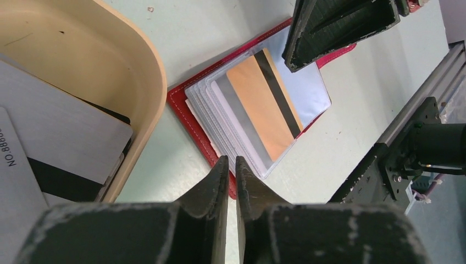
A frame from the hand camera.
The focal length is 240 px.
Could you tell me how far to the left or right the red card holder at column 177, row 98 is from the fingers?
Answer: 40 mm to the left
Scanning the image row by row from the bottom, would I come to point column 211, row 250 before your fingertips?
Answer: yes
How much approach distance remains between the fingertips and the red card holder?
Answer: 47 mm
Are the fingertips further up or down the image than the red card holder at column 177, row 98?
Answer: down
